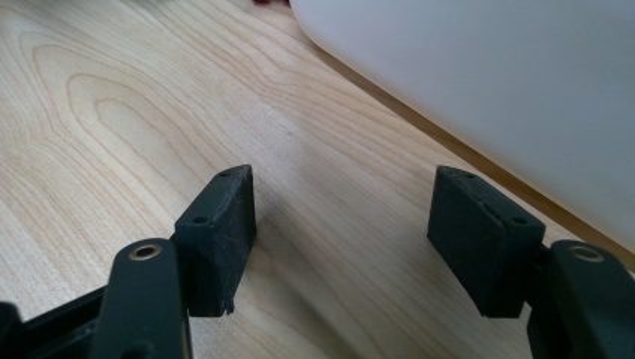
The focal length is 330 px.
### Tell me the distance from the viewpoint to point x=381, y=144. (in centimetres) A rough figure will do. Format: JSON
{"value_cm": 12}

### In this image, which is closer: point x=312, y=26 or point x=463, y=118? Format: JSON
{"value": "point x=463, y=118"}

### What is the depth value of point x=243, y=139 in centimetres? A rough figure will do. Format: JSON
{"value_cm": 12}

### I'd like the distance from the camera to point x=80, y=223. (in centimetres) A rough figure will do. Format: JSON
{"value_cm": 11}

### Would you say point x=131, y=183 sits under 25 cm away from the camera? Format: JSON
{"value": true}

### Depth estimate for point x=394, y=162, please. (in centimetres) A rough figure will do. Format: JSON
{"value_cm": 12}

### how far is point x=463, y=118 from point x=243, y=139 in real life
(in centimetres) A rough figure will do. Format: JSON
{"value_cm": 8}

